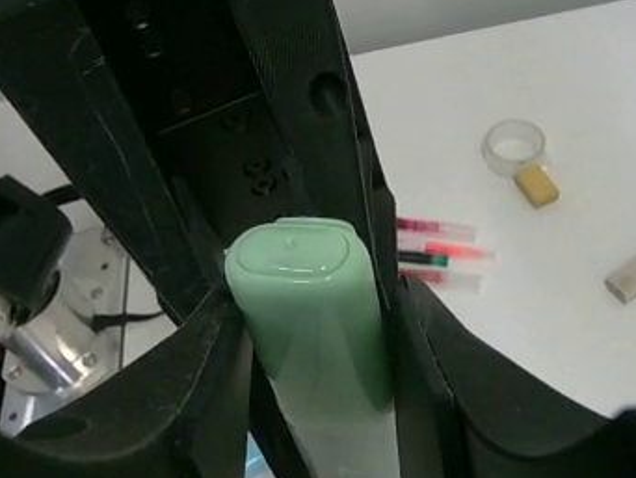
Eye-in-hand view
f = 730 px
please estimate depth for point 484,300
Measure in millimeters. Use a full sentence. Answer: The depth of point 484,300 is 543 mm.
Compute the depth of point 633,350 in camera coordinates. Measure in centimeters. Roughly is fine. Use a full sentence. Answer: Point 633,350 sits 50 cm from the camera.
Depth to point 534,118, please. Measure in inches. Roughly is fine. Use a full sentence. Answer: The depth of point 534,118 is 25 in.
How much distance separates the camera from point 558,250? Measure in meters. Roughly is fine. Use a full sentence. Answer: The z-distance from the camera to point 558,250 is 0.55 m.
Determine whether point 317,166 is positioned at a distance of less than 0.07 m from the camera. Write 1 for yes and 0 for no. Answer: 0
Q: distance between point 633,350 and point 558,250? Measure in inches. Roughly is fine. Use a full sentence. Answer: In the real scene, point 633,350 and point 558,250 are separated by 4 in, point to point.
